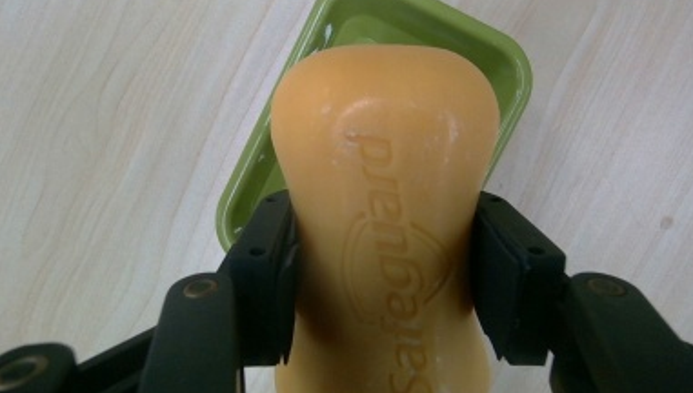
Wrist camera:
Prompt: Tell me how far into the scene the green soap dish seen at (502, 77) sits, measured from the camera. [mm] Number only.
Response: 162

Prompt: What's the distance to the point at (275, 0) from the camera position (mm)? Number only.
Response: 187

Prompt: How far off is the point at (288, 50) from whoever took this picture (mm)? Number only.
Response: 188

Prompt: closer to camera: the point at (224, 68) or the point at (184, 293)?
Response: point at (184, 293)

